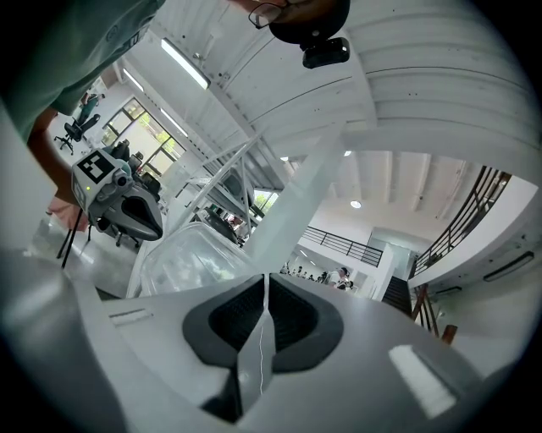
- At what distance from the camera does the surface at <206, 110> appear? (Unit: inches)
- 111.2 in
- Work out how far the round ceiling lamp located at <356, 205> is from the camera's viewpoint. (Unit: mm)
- 6308 mm
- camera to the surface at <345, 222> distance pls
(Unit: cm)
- 708.9 cm
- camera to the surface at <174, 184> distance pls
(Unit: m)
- 5.419 m
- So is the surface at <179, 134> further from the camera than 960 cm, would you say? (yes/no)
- No
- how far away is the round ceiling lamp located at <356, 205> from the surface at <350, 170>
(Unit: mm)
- 2217 mm
